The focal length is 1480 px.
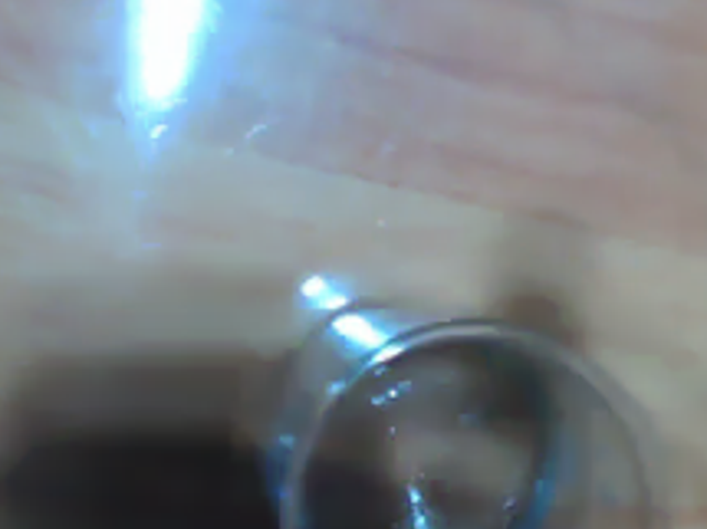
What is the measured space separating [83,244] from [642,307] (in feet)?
0.498

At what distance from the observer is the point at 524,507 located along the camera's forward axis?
1.322ft

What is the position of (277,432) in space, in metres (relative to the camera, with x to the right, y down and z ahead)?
(-0.020, 0.045, 0.395)

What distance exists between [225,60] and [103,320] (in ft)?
0.247

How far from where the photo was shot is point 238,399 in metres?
0.397

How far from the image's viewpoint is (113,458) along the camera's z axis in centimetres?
39.4

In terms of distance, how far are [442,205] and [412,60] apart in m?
0.039

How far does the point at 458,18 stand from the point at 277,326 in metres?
0.094

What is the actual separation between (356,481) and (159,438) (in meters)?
0.054

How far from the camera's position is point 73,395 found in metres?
0.391

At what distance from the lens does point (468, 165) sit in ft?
1.318

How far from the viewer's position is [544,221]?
40.5 cm

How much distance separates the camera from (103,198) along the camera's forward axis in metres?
0.389

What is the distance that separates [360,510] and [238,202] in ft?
0.293

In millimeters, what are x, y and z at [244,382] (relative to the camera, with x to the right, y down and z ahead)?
(-29, 32, 397)

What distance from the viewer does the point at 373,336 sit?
39.5cm

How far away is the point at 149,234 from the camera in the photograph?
39.1 centimetres

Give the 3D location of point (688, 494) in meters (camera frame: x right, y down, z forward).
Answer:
(0.093, 0.064, 0.415)
